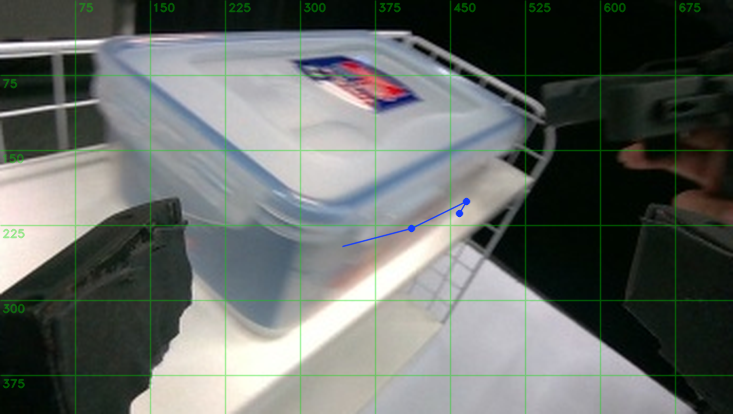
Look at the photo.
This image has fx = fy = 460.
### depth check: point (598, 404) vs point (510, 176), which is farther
Point (598, 404).

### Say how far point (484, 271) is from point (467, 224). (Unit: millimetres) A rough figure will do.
325 mm.

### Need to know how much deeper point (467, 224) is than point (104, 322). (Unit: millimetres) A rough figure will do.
223 mm.

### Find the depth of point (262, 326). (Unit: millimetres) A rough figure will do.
181 mm.

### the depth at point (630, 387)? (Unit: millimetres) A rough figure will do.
512 mm.

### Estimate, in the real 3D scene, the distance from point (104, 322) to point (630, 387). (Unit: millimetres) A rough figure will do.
588 mm.

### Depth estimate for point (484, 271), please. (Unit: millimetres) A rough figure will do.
592 mm.

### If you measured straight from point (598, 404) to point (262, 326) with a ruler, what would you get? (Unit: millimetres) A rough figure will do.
438 mm.

